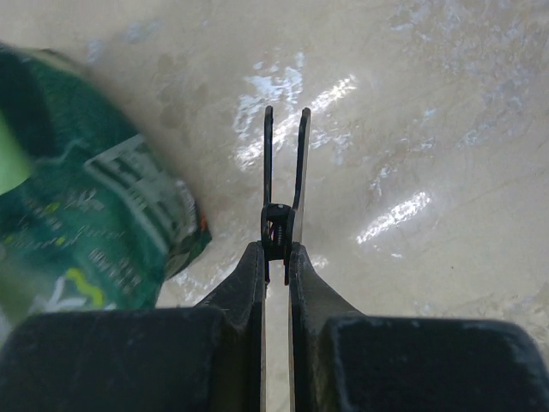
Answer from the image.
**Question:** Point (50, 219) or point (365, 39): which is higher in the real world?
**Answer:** Point (50, 219)

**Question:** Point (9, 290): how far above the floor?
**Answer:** 14.1cm

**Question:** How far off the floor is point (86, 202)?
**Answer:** 10.4cm

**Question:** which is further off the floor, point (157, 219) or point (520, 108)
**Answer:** Point (157, 219)

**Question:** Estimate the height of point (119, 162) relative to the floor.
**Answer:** 7.6cm

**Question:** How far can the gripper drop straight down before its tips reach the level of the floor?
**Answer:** 13.3cm

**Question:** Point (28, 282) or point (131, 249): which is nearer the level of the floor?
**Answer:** Point (131, 249)

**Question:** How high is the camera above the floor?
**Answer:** 27.6cm

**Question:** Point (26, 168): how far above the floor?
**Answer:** 14.9cm

